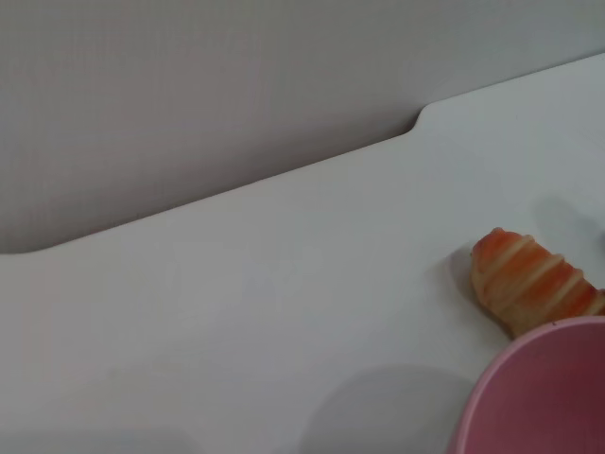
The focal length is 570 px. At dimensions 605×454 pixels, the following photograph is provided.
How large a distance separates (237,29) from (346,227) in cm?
14.4

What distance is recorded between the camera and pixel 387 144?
0.467 m

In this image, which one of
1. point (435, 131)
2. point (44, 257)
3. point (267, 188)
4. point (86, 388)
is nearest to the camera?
point (86, 388)

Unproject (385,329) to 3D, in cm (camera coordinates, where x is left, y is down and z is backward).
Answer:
(-5.2, 5.9, -33.8)

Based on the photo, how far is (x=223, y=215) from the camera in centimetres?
37.4

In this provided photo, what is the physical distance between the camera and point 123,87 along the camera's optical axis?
31.4 centimetres

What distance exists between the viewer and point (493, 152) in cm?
49.0

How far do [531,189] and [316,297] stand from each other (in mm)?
226

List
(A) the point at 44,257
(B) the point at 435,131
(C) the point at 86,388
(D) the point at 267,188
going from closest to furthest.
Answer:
(C) the point at 86,388 < (A) the point at 44,257 < (D) the point at 267,188 < (B) the point at 435,131

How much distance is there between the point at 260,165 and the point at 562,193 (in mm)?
245

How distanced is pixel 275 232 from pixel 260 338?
8.1cm

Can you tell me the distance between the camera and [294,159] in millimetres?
455

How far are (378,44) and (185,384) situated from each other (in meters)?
0.276

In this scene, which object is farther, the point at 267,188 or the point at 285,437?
the point at 267,188

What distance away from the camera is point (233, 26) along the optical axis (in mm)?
330

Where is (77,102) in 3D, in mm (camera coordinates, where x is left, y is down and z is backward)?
(114, -66, -303)

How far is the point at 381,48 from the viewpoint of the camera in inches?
16.78

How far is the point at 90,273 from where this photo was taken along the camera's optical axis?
1.054ft

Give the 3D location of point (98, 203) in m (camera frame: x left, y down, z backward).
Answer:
(0.123, -0.016, -0.361)

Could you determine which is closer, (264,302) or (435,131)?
(264,302)

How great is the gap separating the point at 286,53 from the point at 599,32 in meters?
0.455

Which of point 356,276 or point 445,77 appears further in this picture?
point 445,77

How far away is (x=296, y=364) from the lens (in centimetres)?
30.9
